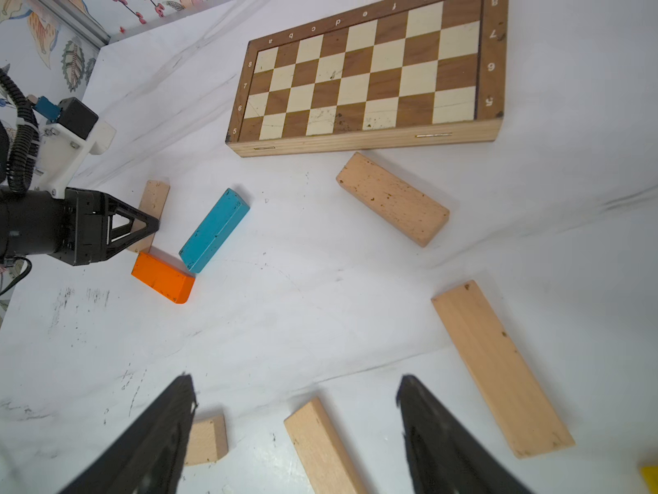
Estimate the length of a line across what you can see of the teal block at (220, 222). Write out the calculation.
Real span ≈ 9.0 cm
Opposite edges: (186, 266), (240, 197)
Apparent span = √((240 - 186)² + (266 - 197)²) = 88 px
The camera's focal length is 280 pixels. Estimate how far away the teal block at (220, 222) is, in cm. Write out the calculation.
Depth = focal length · real span / apparent span = 280 · 9.0 / 88 = 28.6 cm
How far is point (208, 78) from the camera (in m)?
0.38
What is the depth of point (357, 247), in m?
0.23
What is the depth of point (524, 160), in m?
0.20
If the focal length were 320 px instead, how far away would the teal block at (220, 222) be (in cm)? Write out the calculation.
Depth = focal length · real span / apparent span = 320 · 9.0 / 88 = 32.7 cm
